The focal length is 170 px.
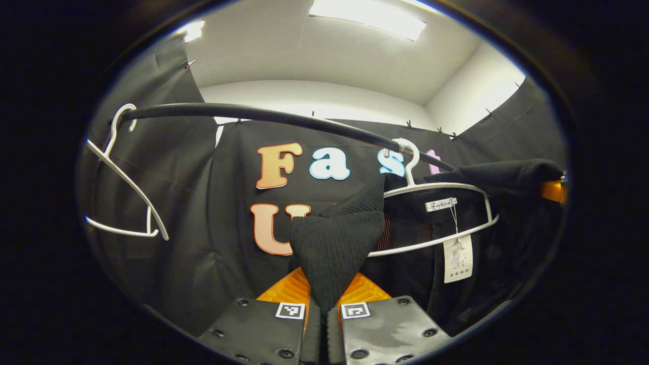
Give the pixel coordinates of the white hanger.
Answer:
[437,184]

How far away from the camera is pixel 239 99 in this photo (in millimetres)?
1494

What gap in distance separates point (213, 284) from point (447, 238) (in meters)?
1.034

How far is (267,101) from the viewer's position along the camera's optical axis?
1523 mm

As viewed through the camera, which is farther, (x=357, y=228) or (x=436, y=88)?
(x=436, y=88)

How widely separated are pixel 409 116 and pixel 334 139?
152.3 centimetres

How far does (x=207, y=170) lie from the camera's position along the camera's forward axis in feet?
2.726

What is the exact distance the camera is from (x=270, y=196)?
0.860m

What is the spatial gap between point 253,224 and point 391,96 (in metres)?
2.480

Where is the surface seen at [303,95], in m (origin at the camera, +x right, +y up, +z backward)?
(-0.231, 1.183, -1.642)

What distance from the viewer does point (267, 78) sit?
5.654 ft

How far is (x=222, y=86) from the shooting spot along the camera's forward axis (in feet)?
5.159

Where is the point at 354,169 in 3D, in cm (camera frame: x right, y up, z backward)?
(18.1, 9.7, -94.2)

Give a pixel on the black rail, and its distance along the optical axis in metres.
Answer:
(263,114), 0.169 metres

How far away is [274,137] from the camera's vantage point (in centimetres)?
102.2

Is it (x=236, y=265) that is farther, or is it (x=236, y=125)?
(x=236, y=125)

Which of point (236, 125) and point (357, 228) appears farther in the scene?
point (236, 125)

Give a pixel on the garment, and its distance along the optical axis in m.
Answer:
(332, 246), 0.125 m

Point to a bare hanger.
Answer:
(121, 187)

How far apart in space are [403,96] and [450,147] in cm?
164.6

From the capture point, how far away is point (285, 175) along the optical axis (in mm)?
918
